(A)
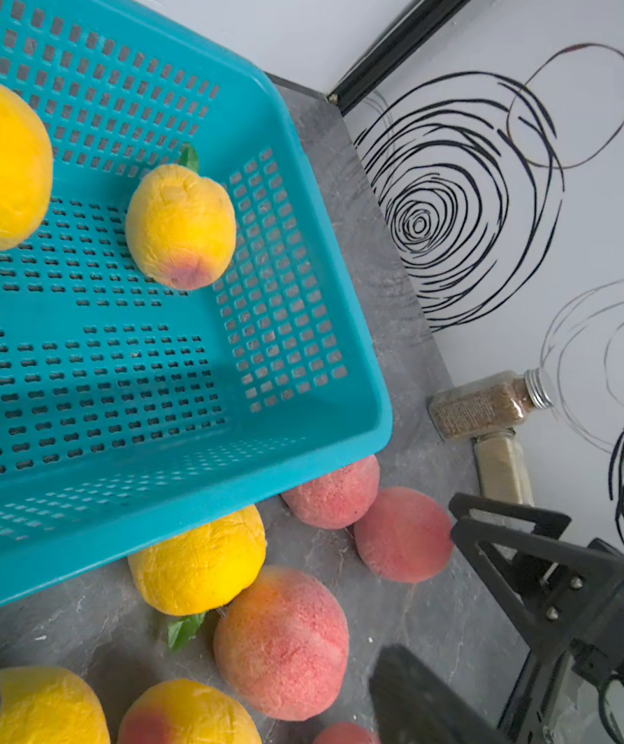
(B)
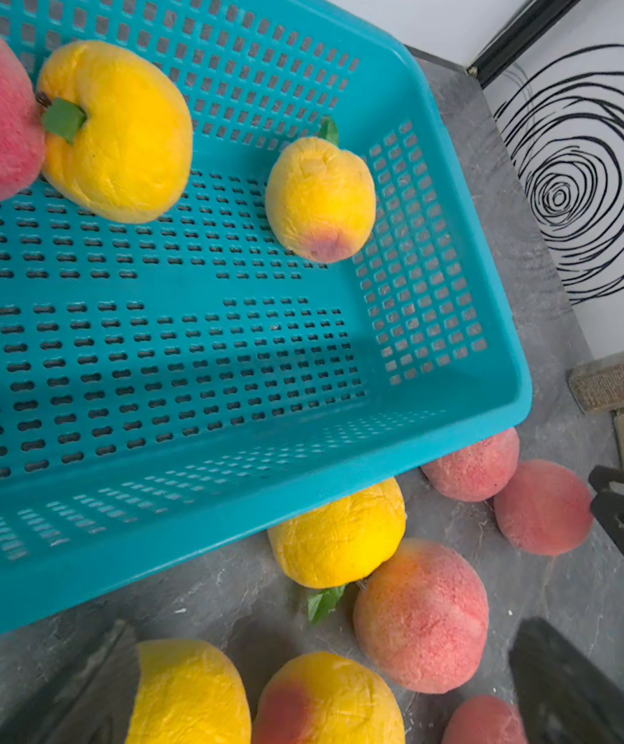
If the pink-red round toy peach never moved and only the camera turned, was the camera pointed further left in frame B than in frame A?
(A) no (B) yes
B
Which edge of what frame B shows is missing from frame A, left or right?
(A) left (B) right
A
